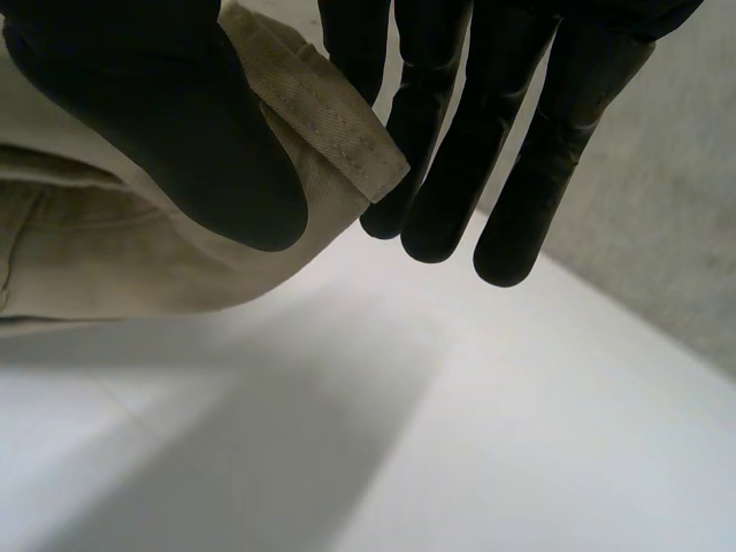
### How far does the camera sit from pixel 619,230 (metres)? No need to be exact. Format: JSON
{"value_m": 0.58}

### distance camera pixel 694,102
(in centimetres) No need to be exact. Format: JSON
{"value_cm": 50}

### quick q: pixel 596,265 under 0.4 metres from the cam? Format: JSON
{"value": false}

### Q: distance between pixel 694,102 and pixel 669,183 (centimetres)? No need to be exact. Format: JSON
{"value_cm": 9}

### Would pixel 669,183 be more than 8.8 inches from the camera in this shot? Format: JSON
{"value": true}

